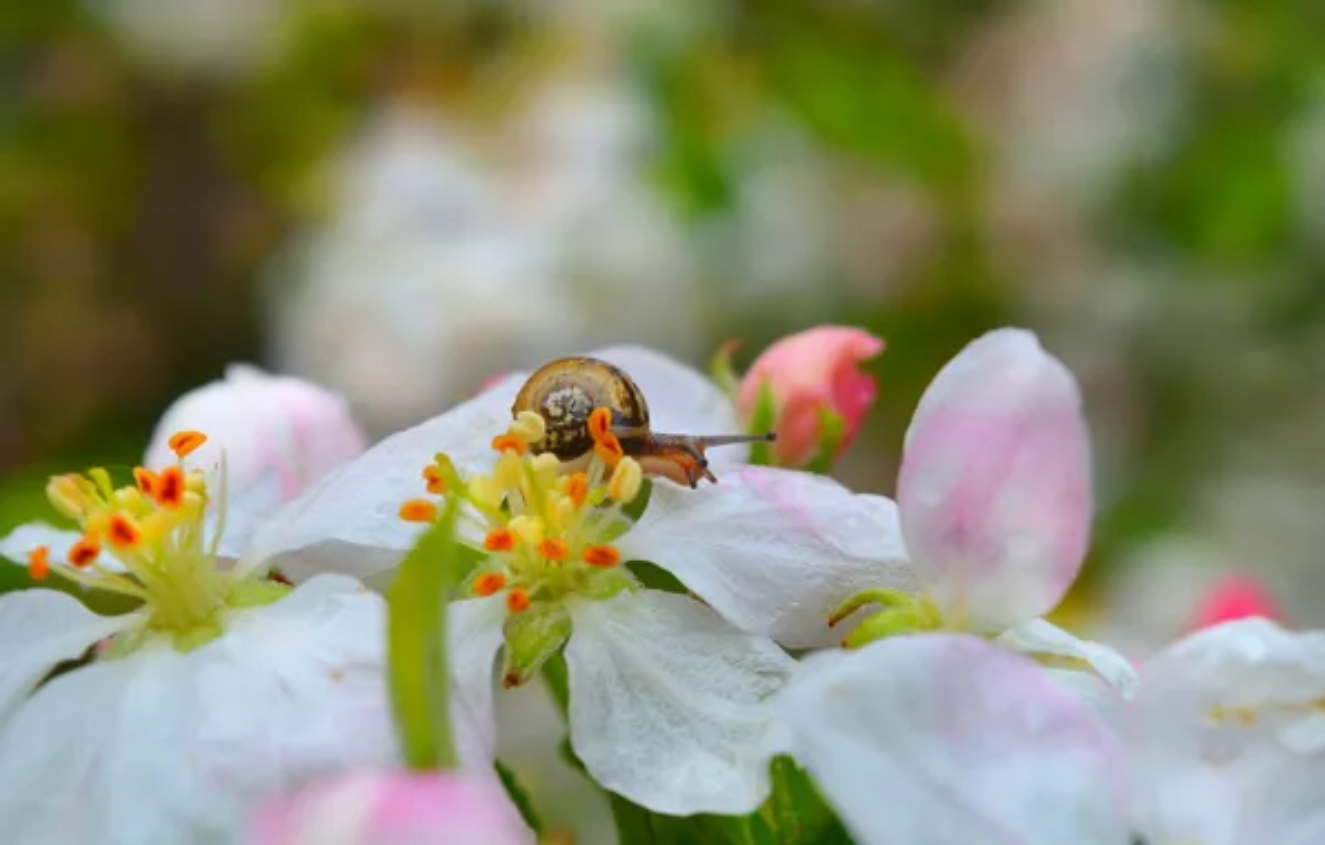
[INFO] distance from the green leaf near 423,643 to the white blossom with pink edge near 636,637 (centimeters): 4.4
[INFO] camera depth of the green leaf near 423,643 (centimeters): 14.4
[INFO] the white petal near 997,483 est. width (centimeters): 1.1
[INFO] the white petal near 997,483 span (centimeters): 1.8
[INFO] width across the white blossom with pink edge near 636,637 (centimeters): 3.4
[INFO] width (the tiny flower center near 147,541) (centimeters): 1.2
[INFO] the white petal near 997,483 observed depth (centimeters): 17.4
